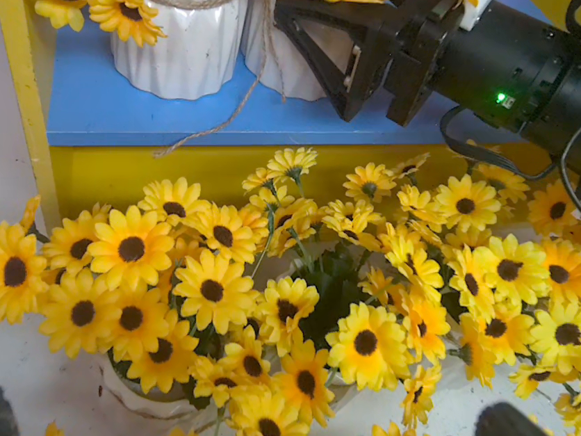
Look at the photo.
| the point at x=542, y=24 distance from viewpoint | 257 millimeters |
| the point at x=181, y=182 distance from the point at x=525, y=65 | 189 millimeters |
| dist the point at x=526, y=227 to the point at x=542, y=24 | 157 millimeters |
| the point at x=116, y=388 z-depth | 263 millimeters |
